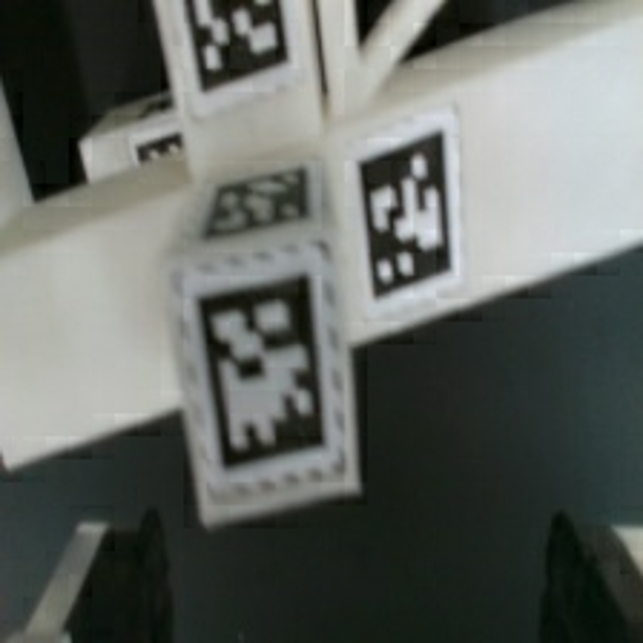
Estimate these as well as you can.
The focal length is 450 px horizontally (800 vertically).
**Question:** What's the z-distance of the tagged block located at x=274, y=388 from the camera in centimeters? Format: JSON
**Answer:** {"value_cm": 7.5}

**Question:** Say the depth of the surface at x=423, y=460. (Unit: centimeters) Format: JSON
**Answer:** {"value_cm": 21.8}

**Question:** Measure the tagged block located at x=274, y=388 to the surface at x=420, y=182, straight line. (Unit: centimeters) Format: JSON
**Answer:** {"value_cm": 4.2}

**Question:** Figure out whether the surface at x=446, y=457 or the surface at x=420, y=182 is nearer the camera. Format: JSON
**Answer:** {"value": "surface at x=420, y=182"}

